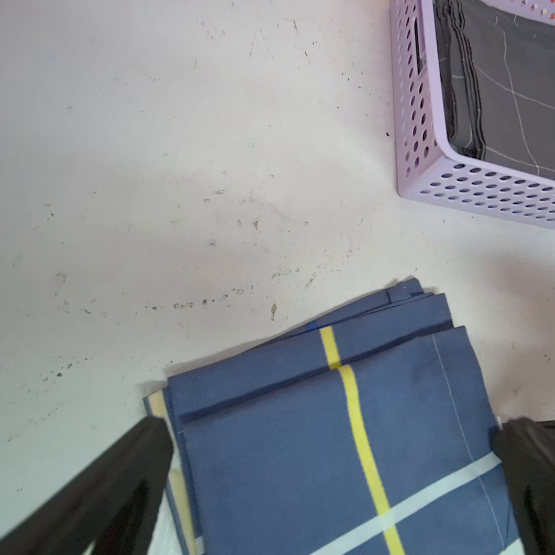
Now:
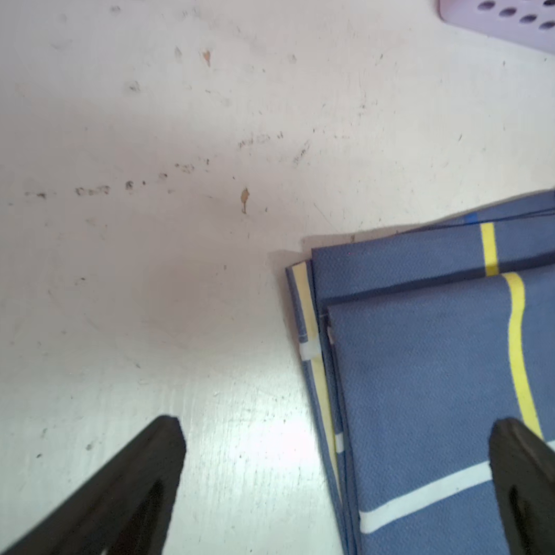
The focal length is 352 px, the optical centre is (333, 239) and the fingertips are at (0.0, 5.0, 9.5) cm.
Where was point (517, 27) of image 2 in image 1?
[447, 201]
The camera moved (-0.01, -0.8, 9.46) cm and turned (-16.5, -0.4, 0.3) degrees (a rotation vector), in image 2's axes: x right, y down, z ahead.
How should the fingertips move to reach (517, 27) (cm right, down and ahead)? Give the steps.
Same point in image 1: (447, 201)
Lens distortion: small, but non-square pixels can throw off triangulation
Depth by eye ~ 20.3 cm
Right of the camera ~ 10.6 cm
Down from the camera ~ -11.5 cm
From the fingertips = (right, down, depth) - fingertips = (10.6, -11.5, 20.3) - (0.0, 5.0, 9.5) = (10.6, -16.5, 10.8) cm
Between the fingers? no
